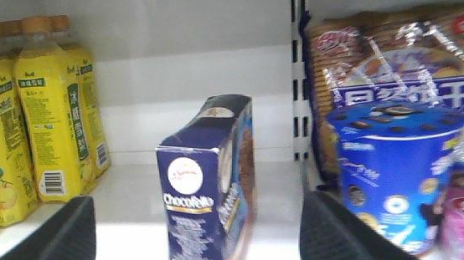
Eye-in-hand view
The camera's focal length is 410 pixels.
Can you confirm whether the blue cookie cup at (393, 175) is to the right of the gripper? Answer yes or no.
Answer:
yes
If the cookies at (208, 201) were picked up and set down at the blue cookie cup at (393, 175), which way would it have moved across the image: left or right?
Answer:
right
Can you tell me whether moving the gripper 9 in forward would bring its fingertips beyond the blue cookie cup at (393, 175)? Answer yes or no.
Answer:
yes
